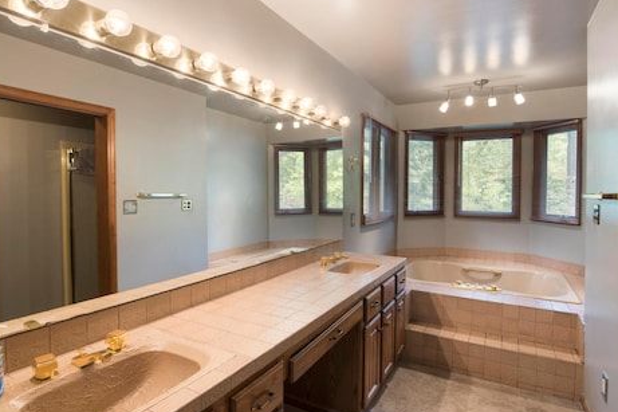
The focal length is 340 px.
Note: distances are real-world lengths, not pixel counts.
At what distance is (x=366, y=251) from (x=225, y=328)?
2.20m

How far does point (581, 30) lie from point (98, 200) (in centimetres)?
299

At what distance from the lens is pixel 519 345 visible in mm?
2482

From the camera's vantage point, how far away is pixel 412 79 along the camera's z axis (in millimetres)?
3189

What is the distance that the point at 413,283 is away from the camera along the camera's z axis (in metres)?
3.16

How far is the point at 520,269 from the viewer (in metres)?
3.65

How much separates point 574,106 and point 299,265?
3202mm

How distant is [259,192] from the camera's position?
218cm

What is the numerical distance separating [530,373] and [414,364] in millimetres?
832

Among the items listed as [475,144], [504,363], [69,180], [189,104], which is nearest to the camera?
[69,180]

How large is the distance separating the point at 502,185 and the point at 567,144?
785mm

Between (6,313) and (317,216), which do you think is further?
(317,216)

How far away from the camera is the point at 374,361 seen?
2.13 m

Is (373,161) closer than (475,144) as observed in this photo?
Yes

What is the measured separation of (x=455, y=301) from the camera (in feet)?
9.22

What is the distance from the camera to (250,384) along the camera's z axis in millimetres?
1099

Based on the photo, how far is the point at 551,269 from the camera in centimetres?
349

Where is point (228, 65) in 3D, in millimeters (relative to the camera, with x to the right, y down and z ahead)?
(-421, -749, 1807)

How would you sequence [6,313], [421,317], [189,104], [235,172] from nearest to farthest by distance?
[6,313], [189,104], [235,172], [421,317]

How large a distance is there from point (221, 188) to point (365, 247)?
1.84m

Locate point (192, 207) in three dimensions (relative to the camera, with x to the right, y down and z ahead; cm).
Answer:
(-57, 1, 169)

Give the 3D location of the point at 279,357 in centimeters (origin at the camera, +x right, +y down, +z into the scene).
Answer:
(-10, 55, 125)

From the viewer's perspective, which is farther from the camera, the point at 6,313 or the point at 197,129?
the point at 197,129
